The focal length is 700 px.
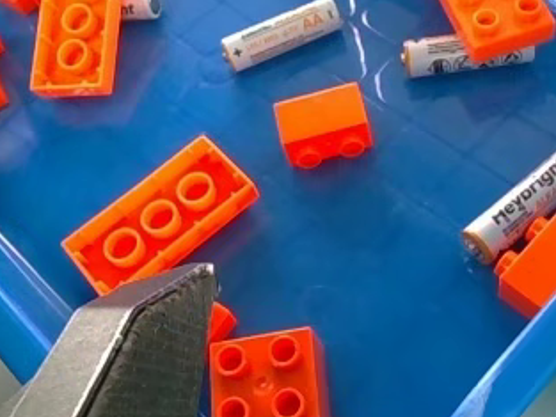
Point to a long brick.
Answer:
(77, 23)

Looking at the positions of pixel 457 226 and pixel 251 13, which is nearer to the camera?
pixel 457 226

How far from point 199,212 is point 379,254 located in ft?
0.194

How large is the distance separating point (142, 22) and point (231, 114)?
0.066 meters

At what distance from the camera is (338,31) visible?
27.4 centimetres

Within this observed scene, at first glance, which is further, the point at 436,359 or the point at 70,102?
the point at 70,102

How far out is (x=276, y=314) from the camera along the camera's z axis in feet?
0.711

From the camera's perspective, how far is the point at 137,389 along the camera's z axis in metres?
0.073

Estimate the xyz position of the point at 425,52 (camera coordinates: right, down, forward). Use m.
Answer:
(0.052, -0.054, 0.243)

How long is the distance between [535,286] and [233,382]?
87mm

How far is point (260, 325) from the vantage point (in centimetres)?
21.5

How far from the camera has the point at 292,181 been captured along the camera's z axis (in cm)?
24.2

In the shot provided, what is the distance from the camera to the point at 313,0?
28.6 centimetres

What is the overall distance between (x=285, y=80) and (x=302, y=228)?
6.5 cm

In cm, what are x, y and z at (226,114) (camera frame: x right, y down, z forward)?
(-1.8, -3.4, 26.4)

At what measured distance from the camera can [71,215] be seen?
253mm

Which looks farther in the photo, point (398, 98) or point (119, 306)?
point (398, 98)

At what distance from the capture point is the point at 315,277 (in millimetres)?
221
